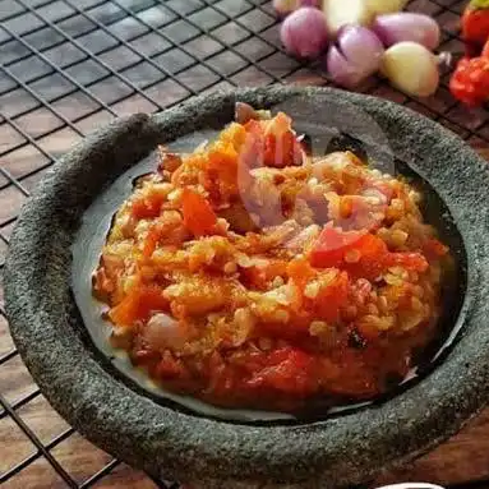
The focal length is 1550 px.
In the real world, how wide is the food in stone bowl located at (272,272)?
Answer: approximately 10.2 centimetres
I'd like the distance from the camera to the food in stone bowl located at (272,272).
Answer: approximately 54.0 centimetres
